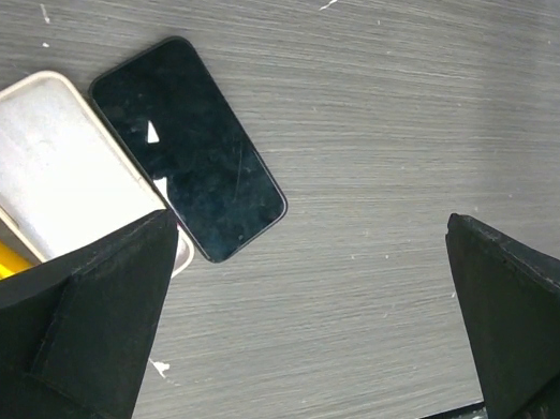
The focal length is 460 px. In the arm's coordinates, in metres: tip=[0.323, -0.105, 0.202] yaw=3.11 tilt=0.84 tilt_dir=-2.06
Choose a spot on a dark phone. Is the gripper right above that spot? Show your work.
Dark phone: at (159, 100)
Spot straight below the gripper: (193, 156)
Gap right in the picture ≈ -0.020 m
Gap up in the picture ≈ 0.038 m
Picture right, in the arm's axes = (cos(yaw), sin(yaw)) = (cos(3.11), sin(3.11)) = (-1.000, 0.032)
Picture up, in the arm's axes = (-sin(yaw), cos(yaw)) = (-0.032, -1.000)
Move = gap right * picture right + gap up * picture up = -0.020 * (-1.000, 0.032) + 0.038 * (-0.032, -1.000) = (0.019, -0.039) m
Target = tip + move = (0.323, -0.105) + (0.019, -0.039) = (0.342, -0.144) m
Length of the move = sqrt(0.019^2 + (-0.039)^2) = 0.043 m
Lined up (within 0.02 m)? 0.043 >= 0.02, so no
